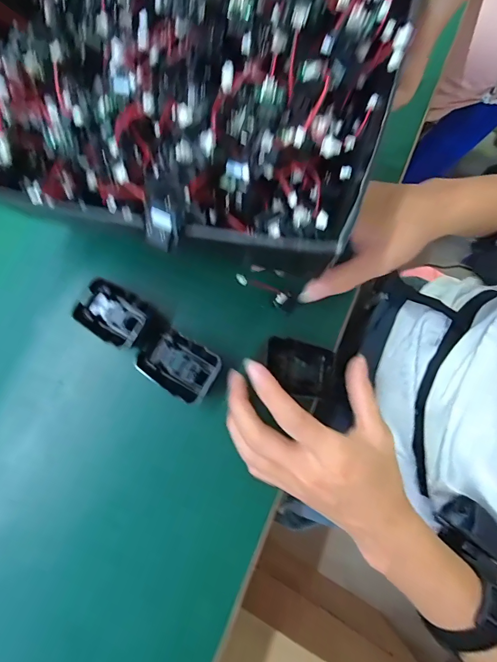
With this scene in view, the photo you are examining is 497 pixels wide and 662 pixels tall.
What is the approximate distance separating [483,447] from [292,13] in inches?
13.87

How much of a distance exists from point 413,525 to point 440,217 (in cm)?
22.8

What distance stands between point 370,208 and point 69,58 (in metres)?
0.23

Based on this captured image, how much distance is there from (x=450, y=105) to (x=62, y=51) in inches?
25.37

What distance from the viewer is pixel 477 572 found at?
1.103 ft

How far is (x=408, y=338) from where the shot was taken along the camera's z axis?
1.424ft

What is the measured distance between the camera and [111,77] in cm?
20.9

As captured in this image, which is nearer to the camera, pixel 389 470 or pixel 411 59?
pixel 411 59

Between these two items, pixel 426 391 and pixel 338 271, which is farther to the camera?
pixel 426 391

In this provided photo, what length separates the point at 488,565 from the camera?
342mm

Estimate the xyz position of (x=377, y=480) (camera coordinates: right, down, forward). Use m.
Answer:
(0.087, 0.100, 0.290)

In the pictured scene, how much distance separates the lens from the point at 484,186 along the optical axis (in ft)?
1.01

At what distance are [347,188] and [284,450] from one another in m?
0.18

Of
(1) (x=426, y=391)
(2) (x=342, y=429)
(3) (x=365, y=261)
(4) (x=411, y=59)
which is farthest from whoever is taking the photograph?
(1) (x=426, y=391)

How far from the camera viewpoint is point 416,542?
30.0 centimetres

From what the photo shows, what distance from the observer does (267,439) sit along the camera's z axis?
278 mm

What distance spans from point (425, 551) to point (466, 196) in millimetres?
263

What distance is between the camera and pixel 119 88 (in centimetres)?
21.2

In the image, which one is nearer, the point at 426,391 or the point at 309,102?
the point at 309,102

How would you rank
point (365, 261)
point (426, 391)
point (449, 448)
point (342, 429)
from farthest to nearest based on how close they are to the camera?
point (426, 391)
point (449, 448)
point (342, 429)
point (365, 261)

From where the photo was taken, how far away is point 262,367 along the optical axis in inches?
10.82

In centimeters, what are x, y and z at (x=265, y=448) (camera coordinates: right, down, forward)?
(0.9, 7.9, 28.1)

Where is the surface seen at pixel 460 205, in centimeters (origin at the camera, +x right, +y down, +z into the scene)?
(16.1, -10.1, 30.4)
